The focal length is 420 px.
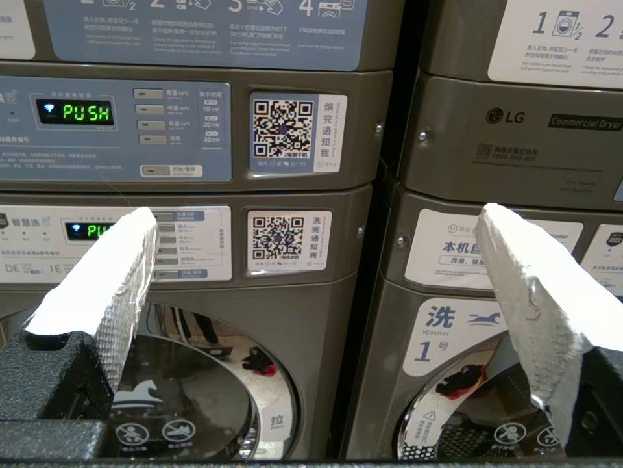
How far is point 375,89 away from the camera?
1.459ft

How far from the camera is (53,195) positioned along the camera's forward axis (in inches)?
17.00

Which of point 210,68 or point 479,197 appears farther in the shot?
point 479,197

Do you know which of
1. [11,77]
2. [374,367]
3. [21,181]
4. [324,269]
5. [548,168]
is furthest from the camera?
[374,367]

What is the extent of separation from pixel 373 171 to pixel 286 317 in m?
0.23

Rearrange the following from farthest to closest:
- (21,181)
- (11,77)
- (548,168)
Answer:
(548,168) → (21,181) → (11,77)

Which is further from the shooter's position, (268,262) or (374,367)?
(374,367)

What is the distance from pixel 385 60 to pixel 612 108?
23.0 centimetres

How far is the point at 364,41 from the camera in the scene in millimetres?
409

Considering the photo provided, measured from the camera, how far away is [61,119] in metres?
0.40

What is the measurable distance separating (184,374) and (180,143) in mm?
363

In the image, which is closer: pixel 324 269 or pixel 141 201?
pixel 141 201

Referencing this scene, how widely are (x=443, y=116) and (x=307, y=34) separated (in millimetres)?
165

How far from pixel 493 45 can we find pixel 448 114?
7.3 cm

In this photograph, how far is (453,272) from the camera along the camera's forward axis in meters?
0.54

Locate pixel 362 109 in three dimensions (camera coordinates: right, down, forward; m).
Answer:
(0.052, -0.130, 0.447)

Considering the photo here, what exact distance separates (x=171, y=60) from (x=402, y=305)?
409 millimetres

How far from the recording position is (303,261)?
1.751 ft

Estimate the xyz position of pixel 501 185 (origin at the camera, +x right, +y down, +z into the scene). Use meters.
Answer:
(0.210, -0.054, 0.482)

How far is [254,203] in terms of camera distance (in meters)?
0.48

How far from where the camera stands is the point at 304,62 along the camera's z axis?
0.41 m

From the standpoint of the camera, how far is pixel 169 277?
506 millimetres

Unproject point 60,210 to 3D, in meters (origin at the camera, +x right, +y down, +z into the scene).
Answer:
(-0.273, -0.026, 0.440)
